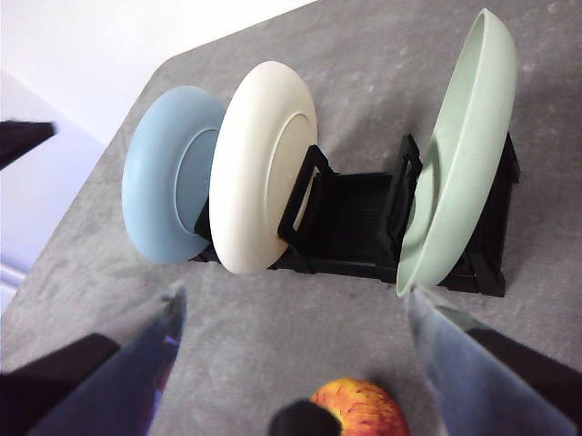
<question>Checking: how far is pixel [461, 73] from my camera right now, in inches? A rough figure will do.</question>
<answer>12 inches</answer>
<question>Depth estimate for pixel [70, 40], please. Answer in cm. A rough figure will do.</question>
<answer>106 centimeters</answer>
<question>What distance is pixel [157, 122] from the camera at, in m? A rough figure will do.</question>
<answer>0.38 meters</answer>
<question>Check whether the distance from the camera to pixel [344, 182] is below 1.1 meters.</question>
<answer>Yes</answer>
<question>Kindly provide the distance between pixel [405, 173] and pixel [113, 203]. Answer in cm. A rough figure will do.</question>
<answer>60 centimeters</answer>
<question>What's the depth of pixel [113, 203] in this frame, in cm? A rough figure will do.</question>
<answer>76 centimeters</answer>
